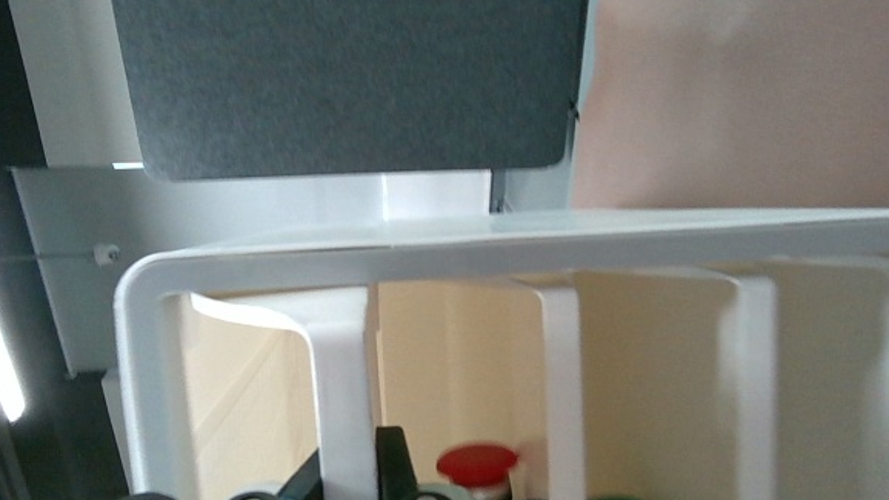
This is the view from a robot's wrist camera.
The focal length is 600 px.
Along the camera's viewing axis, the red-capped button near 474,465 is 10.9 inches out.
